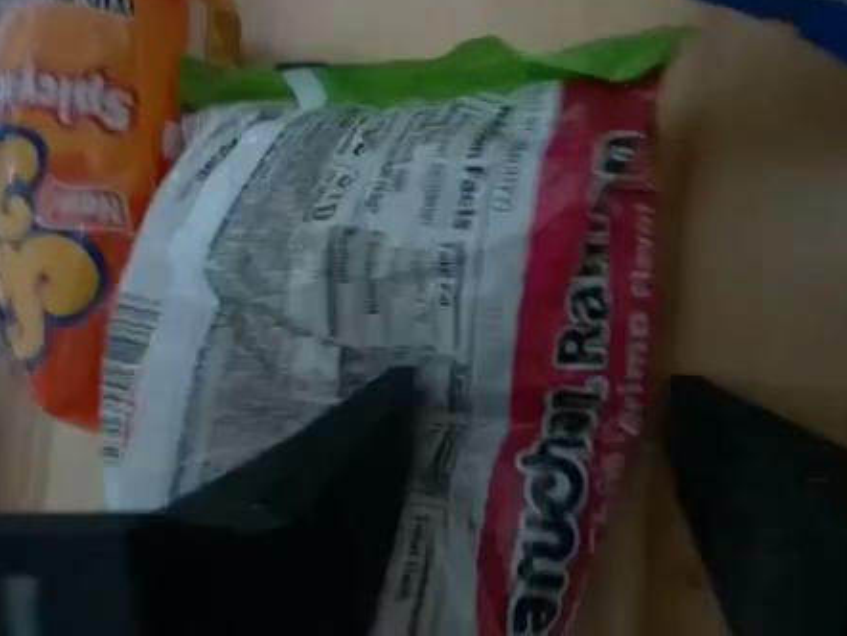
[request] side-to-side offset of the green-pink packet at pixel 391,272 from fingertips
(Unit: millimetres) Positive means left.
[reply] 26
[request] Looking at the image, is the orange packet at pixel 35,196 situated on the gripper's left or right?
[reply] left
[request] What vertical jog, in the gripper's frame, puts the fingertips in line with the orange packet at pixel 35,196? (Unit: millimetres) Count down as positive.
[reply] -31
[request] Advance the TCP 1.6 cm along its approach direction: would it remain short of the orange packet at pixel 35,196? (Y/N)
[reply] Y
